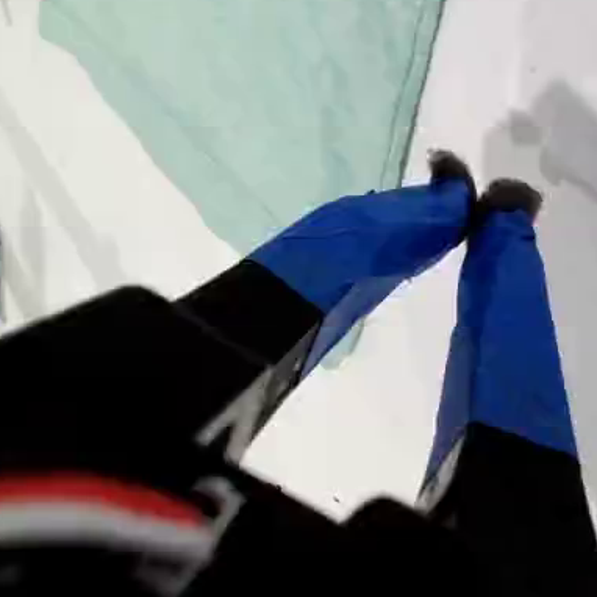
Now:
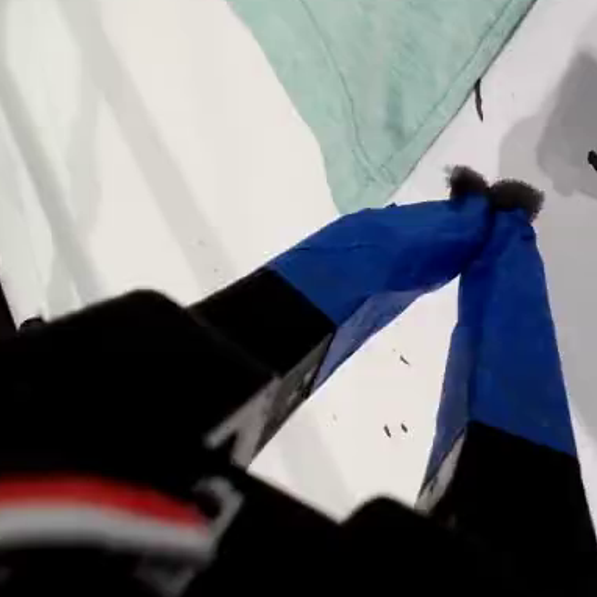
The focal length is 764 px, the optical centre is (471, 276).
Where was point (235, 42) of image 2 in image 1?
[222, 258]
